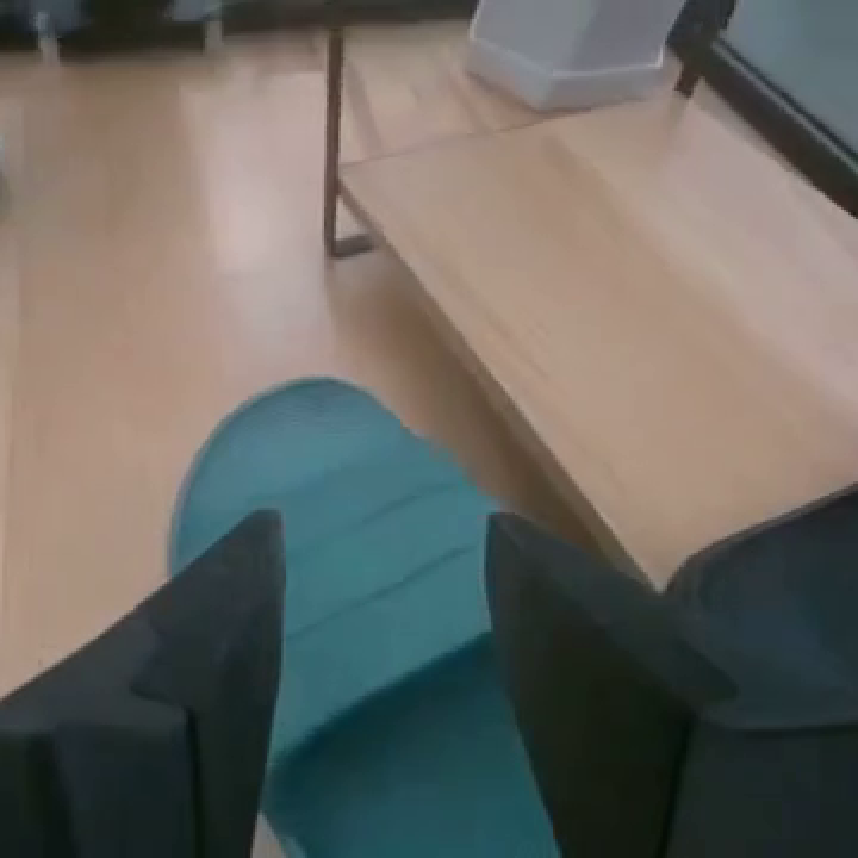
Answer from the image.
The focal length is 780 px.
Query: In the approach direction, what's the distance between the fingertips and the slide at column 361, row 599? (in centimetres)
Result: Looks like 7.5 cm.
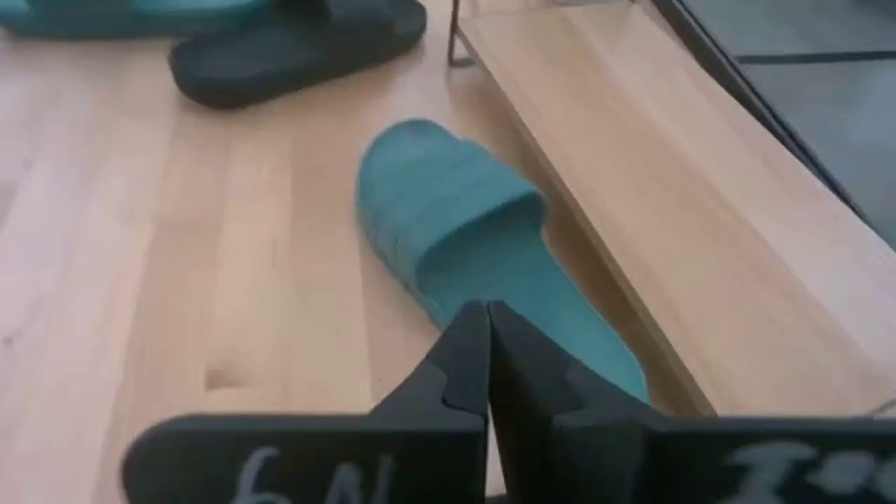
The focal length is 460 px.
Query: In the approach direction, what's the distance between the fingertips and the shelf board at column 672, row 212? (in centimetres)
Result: Looks like 20.8 cm.
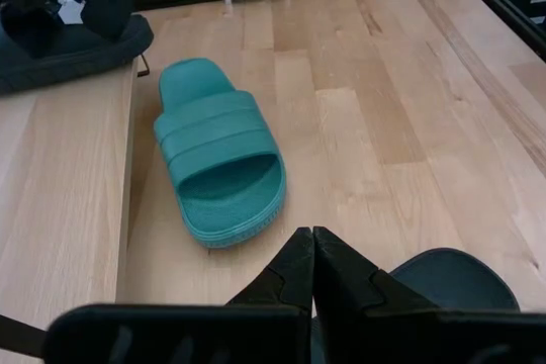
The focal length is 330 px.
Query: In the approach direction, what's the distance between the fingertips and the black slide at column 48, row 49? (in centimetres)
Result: Looks like 30.0 cm.
